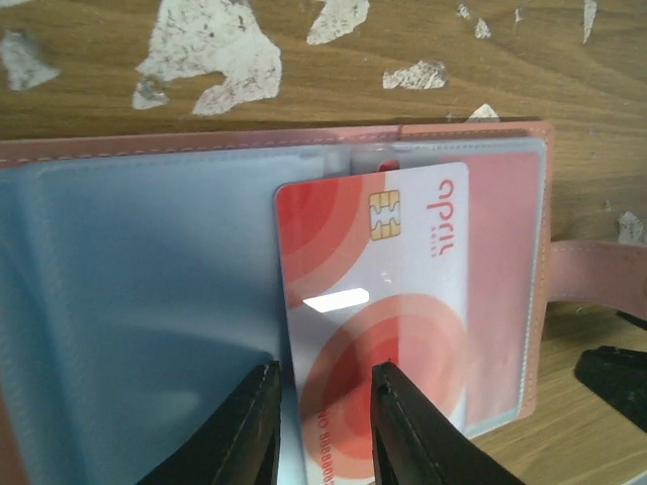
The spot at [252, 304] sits 3.5 in from the camera.
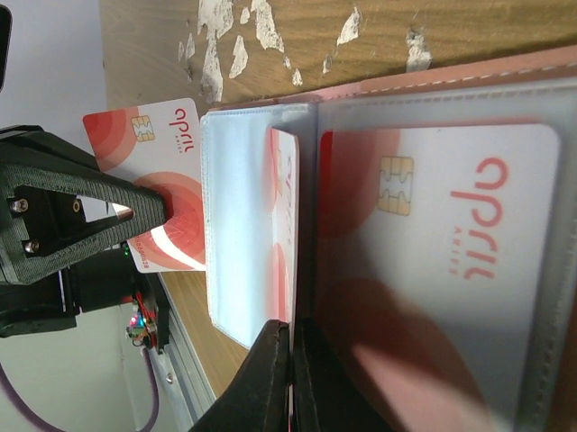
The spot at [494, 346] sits 2.5 in from the camera.
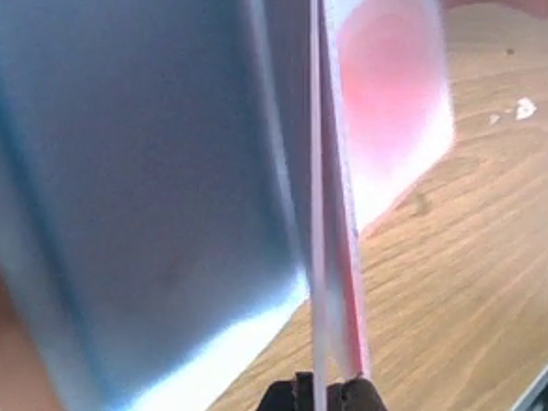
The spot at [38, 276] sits 4.7 in from the camera.
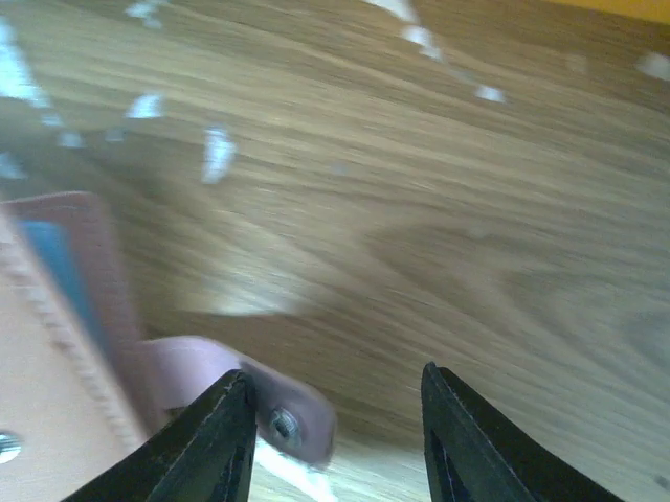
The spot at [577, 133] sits 3.9 in from the camera.
